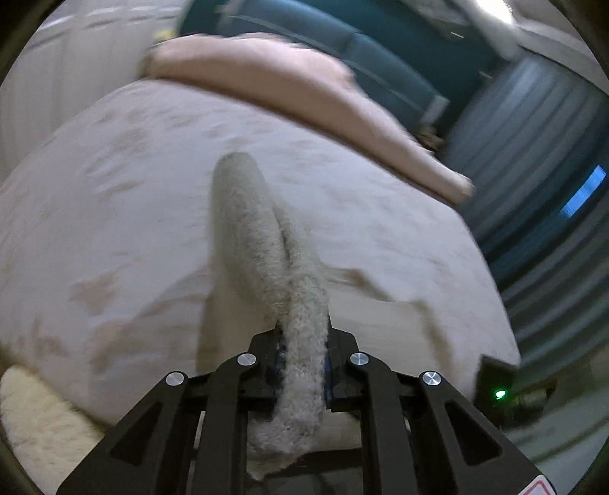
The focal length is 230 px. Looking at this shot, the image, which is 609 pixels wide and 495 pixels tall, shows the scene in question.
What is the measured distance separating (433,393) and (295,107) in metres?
0.897

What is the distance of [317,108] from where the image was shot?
0.745 meters

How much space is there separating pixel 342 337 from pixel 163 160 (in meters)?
0.416

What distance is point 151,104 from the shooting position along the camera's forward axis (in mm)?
419

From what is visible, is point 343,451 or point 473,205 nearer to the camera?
point 343,451

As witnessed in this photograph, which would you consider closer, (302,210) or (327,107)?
(302,210)

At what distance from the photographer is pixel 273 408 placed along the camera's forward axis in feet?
0.217

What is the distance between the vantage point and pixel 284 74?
64.5 cm

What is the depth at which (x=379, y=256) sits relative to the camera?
470 millimetres

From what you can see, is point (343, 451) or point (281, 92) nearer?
point (343, 451)

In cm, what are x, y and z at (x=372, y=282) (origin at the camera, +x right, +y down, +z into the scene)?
(12.1, 4.9, 40.7)

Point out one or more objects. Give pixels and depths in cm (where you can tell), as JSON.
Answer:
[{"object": "pink pillow", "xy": [289, 87], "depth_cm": 67.7}, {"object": "striped curtain", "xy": [533, 190]}, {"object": "fluffy cream rug", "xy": [34, 423]}, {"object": "bed", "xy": [114, 190], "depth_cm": 25.5}]

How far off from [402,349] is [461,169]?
2.070 meters

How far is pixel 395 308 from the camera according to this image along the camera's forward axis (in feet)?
1.308

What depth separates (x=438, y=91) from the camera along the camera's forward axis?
5.156 feet

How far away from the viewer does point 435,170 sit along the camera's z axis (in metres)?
1.000

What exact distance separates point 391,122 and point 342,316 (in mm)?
905

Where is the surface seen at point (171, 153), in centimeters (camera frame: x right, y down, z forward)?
(-24.9, -19.1, 36.0)
